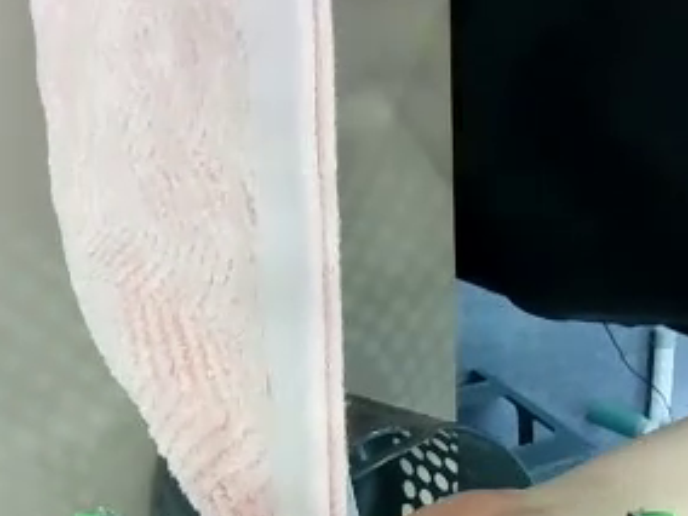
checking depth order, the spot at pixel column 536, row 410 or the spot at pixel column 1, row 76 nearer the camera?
spot at pixel column 1, row 76
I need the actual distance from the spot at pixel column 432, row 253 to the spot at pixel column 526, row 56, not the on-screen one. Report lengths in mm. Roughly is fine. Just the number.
175
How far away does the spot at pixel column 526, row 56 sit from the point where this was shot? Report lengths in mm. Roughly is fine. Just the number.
649
